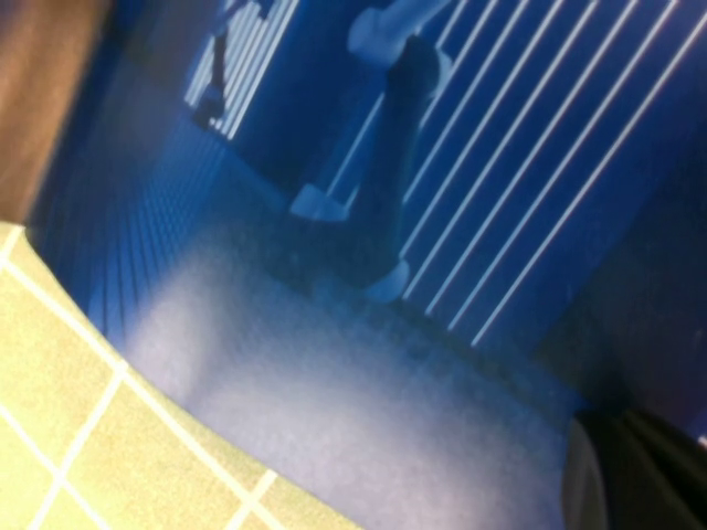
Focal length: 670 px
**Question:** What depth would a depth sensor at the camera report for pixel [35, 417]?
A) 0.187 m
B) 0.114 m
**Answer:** A

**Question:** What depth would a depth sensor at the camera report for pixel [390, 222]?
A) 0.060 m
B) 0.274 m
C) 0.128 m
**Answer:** C

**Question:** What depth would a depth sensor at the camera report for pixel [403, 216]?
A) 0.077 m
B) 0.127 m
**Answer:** B

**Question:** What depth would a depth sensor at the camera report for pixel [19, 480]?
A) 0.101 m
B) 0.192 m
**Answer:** B

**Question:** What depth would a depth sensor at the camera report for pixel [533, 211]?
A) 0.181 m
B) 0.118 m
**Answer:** B

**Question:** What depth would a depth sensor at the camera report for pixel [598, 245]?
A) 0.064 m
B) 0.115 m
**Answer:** B

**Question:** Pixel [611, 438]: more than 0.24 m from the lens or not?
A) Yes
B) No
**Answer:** B

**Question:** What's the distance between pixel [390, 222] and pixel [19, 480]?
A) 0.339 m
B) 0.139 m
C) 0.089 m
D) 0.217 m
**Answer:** B

